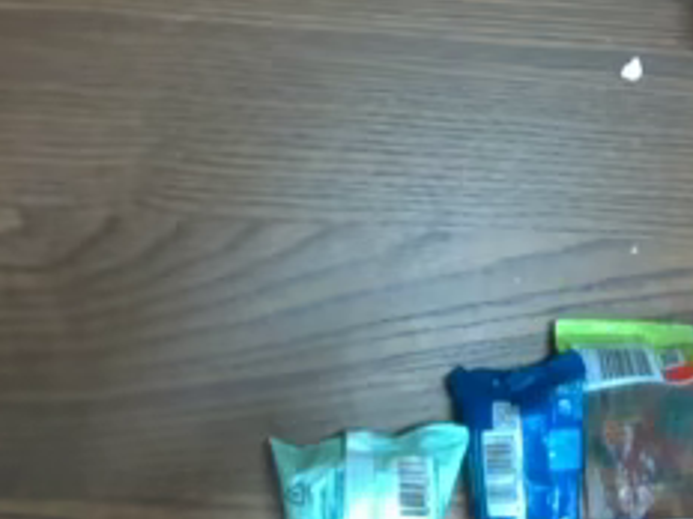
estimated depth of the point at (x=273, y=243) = 17.5 inches
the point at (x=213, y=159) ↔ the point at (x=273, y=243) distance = 1.8 inches
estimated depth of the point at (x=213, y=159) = 17.5 inches
